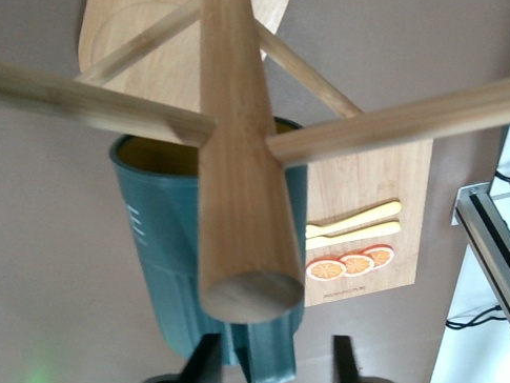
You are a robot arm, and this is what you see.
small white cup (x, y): Not in this picture
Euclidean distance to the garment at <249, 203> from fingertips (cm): Garment not visible
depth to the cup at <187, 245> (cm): 14.6
